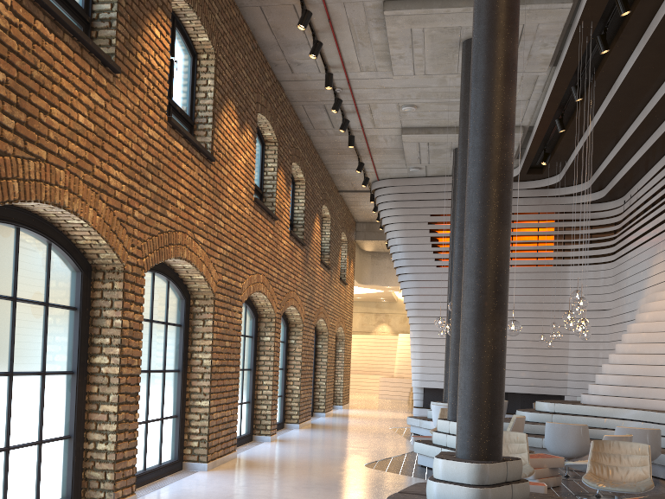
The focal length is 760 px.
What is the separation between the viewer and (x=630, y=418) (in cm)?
1210

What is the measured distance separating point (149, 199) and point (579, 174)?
1220 cm

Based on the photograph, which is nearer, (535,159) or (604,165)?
(604,165)

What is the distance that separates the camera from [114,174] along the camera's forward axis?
261 inches

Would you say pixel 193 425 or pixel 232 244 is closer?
pixel 193 425

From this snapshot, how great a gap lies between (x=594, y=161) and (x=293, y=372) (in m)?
7.54

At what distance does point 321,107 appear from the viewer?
14.6m

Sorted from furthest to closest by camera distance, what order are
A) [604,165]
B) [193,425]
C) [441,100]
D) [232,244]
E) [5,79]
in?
1. [604,165]
2. [441,100]
3. [232,244]
4. [193,425]
5. [5,79]

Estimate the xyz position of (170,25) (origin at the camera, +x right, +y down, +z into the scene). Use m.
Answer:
(-1.66, -2.26, 8.06)

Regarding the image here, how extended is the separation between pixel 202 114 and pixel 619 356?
321 inches

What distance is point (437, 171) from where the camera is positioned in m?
18.9

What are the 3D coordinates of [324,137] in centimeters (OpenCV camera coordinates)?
(-18, -232, 1640)

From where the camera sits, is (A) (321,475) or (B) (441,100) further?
(B) (441,100)

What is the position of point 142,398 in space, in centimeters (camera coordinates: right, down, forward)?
(-209, 163, 817)

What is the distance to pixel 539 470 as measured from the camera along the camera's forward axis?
9.23 m

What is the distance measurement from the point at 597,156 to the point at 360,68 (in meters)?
5.91

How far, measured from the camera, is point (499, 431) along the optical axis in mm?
6097

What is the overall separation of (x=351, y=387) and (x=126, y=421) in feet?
101

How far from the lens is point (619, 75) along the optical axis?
39.7 ft

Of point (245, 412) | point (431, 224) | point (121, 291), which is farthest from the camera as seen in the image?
point (431, 224)

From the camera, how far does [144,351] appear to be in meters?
8.26

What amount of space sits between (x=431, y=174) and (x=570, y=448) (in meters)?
10.1

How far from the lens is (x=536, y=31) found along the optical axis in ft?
35.7
